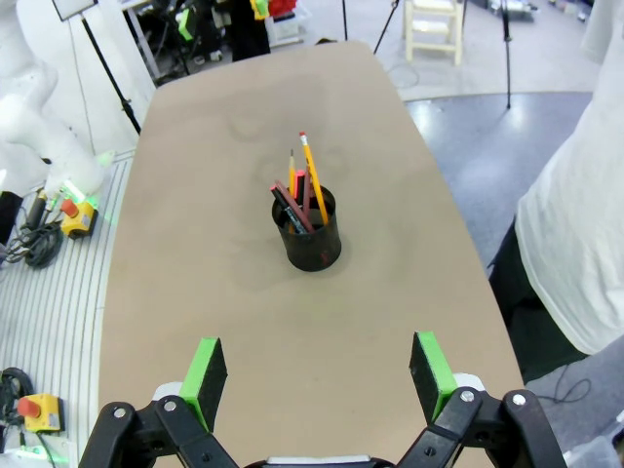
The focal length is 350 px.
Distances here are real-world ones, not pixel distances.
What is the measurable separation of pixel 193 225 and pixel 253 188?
0.399 feet

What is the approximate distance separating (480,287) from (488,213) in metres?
1.334

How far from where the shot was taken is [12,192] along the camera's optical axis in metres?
1.177

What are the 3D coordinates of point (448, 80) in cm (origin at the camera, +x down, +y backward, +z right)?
(-116.0, -220.6, 97.3)

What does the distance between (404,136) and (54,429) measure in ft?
2.936

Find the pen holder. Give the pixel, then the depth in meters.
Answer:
(307, 235), 0.436 meters

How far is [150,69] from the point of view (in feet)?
8.615

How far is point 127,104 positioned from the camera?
3.392ft

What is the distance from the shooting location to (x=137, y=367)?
18.10 inches

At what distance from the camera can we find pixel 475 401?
95mm

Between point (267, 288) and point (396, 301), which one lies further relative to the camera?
point (267, 288)

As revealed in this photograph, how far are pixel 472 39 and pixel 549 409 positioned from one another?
113.57 inches

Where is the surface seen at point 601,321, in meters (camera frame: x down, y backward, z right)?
(0.124, -0.419, 0.461)

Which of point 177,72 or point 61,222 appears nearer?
point 61,222

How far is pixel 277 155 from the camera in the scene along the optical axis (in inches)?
25.30

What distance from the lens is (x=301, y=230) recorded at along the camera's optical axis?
18.59 inches

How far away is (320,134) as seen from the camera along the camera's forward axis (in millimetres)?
658

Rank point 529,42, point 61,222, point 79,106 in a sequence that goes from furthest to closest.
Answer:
point 529,42 → point 79,106 → point 61,222
